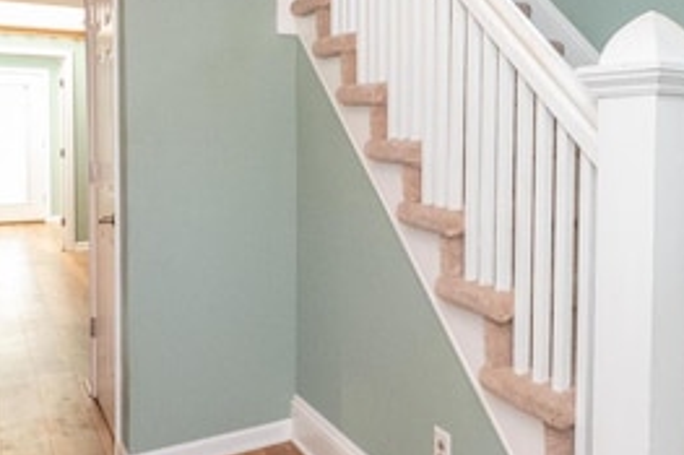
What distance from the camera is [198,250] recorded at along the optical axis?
9.36 ft

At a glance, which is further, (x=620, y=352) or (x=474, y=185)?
(x=474, y=185)

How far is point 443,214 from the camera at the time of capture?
73.7 inches

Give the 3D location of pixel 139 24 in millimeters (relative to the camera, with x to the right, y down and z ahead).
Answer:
(-708, -741, 2647)

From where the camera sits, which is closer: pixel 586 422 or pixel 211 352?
pixel 586 422

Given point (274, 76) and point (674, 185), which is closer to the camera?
point (674, 185)

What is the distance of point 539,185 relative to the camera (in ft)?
4.86

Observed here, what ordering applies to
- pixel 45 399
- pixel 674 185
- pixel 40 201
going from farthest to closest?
pixel 40 201, pixel 45 399, pixel 674 185

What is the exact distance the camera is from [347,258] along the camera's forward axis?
2554 mm

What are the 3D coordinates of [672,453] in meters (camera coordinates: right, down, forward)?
(0.59, 0.40, 1.23)

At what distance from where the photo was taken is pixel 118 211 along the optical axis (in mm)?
2828

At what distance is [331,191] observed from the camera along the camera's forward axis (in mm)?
2645

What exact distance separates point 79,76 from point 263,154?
6542 millimetres

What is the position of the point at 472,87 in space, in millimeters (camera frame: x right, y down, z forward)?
(333, -355, 1729)

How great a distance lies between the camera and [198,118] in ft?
9.13

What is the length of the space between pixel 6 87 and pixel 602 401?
1037 centimetres

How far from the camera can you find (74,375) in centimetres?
402

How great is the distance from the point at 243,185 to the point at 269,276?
383mm

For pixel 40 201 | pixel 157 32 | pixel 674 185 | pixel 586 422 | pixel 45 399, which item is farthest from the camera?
pixel 40 201

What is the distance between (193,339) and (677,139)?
2.14 meters

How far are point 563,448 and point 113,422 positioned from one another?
219 centimetres

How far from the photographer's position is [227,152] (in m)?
2.84

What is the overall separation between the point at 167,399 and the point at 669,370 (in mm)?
2082
